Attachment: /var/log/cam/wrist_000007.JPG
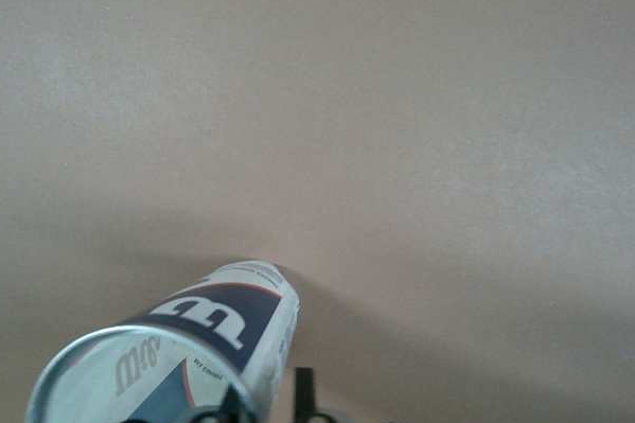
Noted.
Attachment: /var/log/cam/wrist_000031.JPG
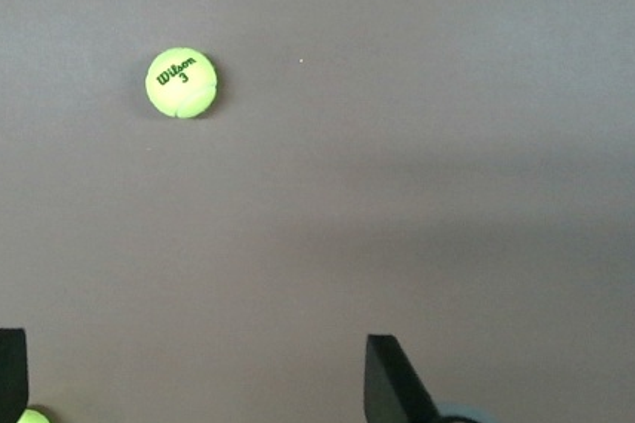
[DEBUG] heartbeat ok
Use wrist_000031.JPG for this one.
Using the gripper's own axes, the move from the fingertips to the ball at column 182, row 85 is 38 millimetres to the left, 88 millimetres up and 382 millimetres forward.
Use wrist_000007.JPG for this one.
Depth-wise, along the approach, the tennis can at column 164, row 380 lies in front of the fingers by 47 millimetres.
